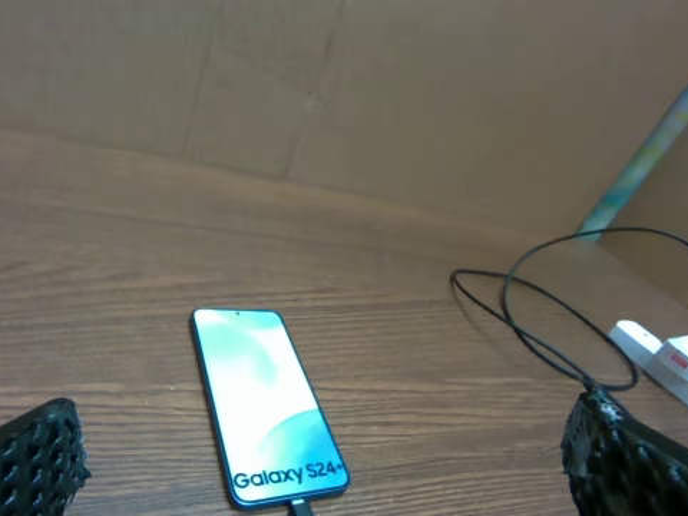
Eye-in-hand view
**Question:** Say the depth of point 488,75. Answer in m. Tell me briefly.
**Answer:** 0.703 m.

**Question:** Point 238,314 further away than point 69,131?
**Answer:** no

**Question:** Of point 58,254 and point 670,29, which lies nearer to the camera? Tell me briefly.
**Answer:** Point 58,254, I think.

